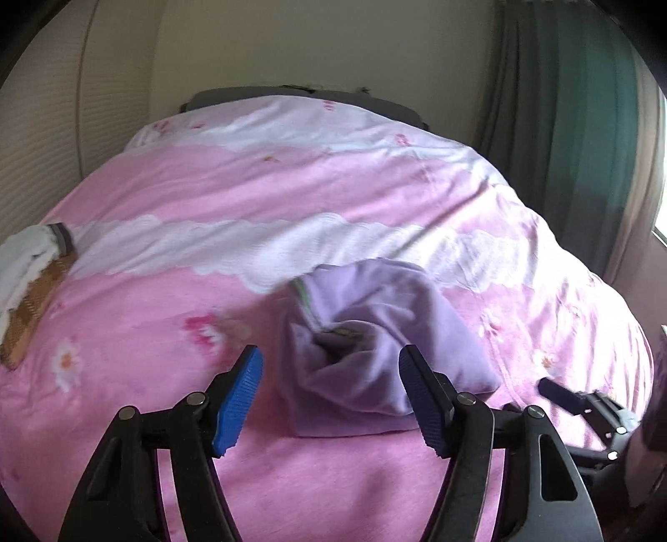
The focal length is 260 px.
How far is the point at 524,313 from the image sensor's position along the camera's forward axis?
309mm

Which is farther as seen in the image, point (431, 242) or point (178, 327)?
point (431, 242)

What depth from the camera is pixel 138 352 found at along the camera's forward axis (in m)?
0.189

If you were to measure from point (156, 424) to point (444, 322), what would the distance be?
0.203 metres

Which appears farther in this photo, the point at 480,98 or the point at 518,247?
the point at 480,98

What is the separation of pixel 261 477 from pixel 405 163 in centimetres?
61.5

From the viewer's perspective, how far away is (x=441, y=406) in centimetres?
7.1

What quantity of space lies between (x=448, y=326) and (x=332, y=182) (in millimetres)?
375

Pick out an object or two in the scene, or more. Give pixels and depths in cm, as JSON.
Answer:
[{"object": "pink bed cover", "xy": [167, 300], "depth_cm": 23.9}, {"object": "lilac garment", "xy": [375, 334], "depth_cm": 16.0}]

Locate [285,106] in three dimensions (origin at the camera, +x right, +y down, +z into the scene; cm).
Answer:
(-13.0, -52.8, 62.6)

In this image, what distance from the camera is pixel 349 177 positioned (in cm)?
48.8

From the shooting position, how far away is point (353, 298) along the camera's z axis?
232 mm

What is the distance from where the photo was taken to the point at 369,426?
6.71 inches

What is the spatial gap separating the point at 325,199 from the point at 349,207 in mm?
48

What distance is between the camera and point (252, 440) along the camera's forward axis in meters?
0.164

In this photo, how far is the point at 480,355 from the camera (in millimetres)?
175

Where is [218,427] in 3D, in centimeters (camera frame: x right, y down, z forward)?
(-3.4, 4.4, 6.4)
